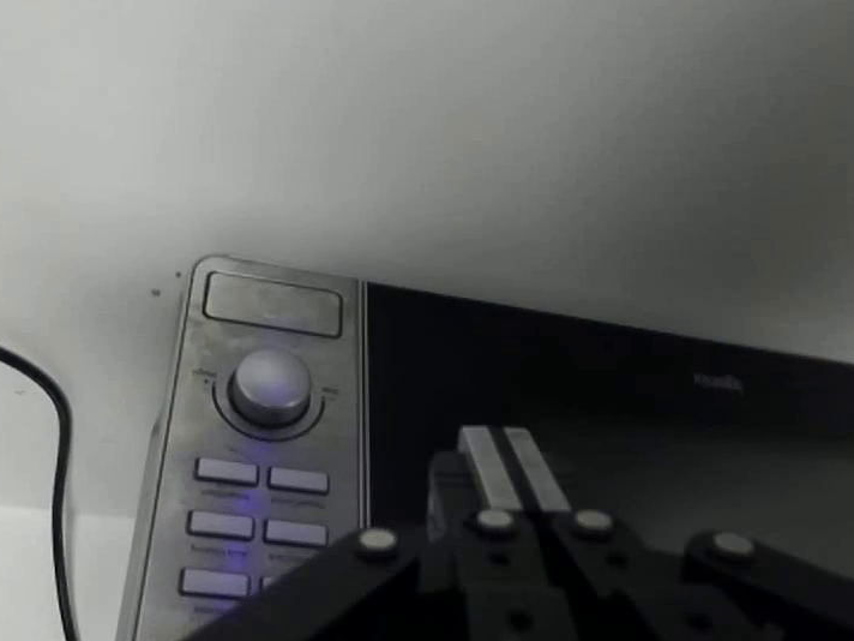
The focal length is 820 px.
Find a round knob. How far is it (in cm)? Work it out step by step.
Position in the image: (270, 382)
Edges: (229, 387), (310, 387)
Size in the image = 310 - 229 = 81 px
Actual size: about 3.1 cm
Depth = focal length * actual size / size in the image = 820 * 3.1 / 81 = 31.4 cm
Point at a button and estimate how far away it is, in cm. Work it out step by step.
Position in the image: (228, 526)
Edges: (188, 522), (253, 528)
Size in the image = sqrt((253 - 188)^2 + (528 - 522)^2) = 65 px
Actual size: about 2.3 cm
Depth = focal length * actual size / size in the image = 820 * 2.3 / 65 = 29.0 cm
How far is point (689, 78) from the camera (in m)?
0.310
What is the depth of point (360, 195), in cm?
35.7
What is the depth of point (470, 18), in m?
0.291
